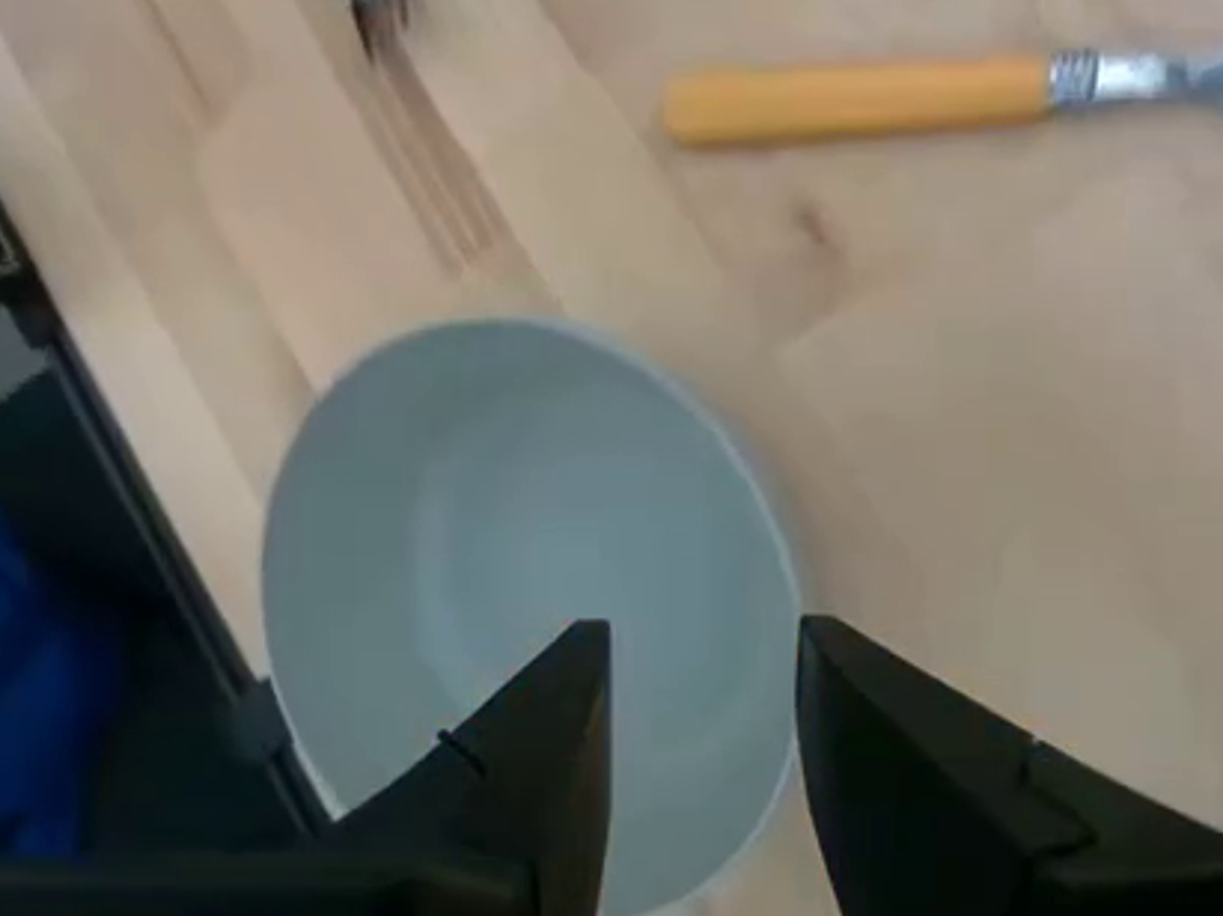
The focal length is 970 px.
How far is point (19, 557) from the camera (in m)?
0.76
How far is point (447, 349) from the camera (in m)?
0.26
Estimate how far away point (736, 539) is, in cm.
26.7
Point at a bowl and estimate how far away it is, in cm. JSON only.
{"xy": [522, 492], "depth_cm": 29.1}
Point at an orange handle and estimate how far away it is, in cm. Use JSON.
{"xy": [873, 99], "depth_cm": 23.2}
